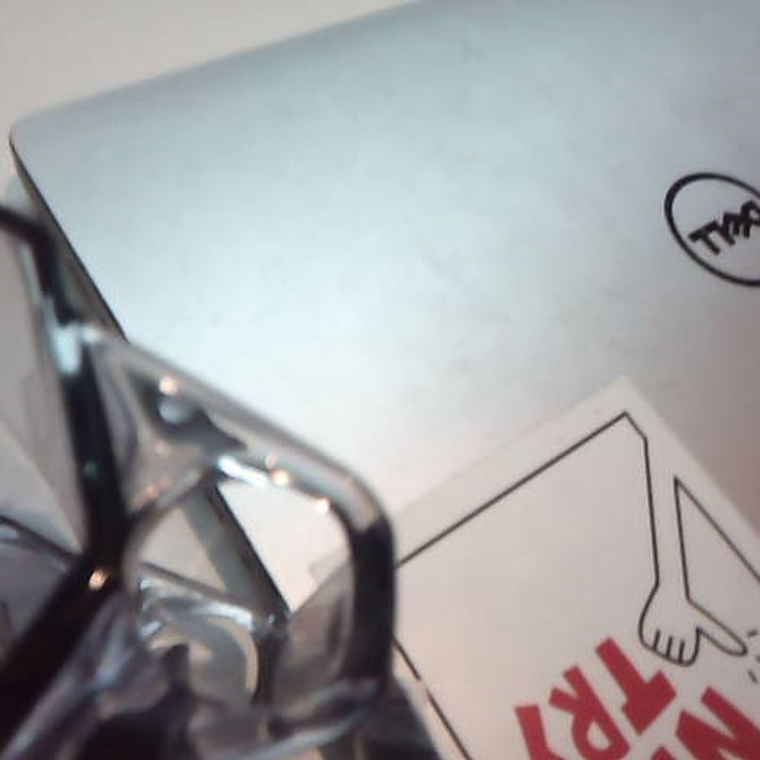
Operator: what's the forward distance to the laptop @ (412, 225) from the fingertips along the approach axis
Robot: 11.8 centimeters
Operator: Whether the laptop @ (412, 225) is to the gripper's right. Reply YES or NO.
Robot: YES
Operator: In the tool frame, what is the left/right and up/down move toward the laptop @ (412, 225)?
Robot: 2.5 centimeters to the right, 2.4 centimeters up
